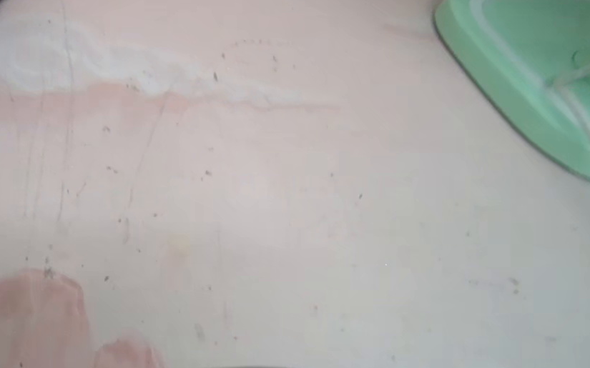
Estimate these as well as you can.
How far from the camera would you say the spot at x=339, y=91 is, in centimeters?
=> ~34.7 cm
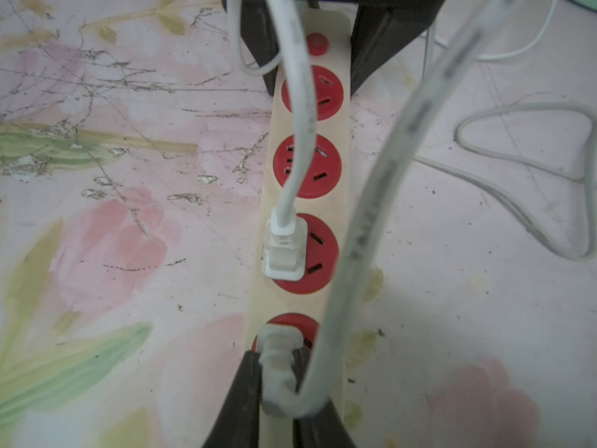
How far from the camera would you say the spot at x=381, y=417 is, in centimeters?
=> ~13.9 cm
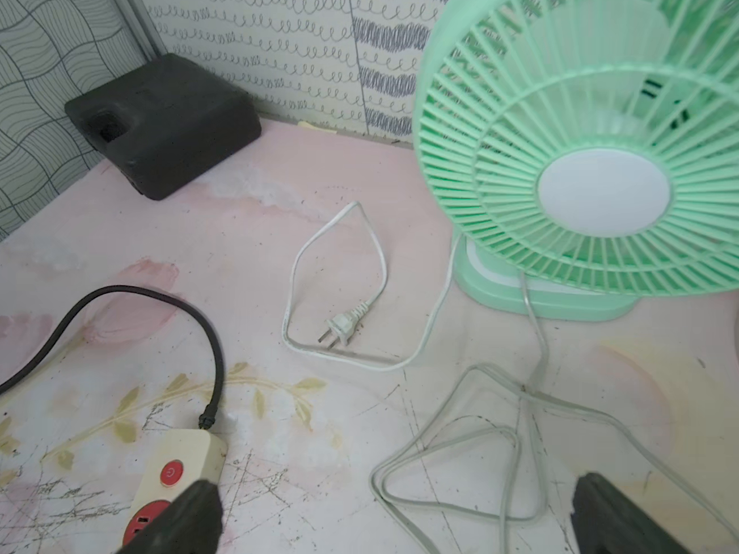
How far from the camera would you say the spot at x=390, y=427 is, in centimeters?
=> ~32.0 cm
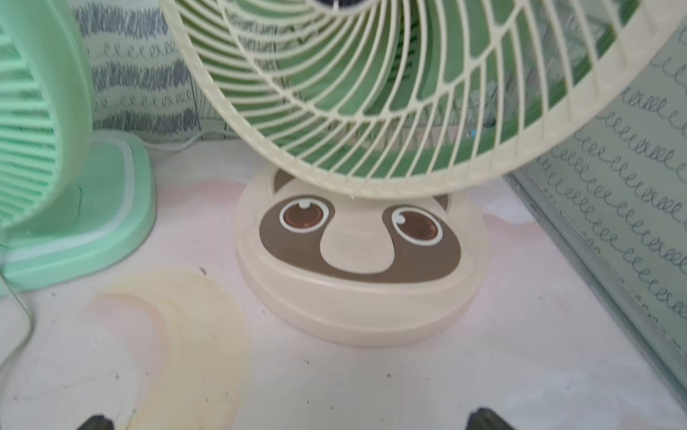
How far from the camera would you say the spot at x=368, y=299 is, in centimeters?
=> ~26.7 cm
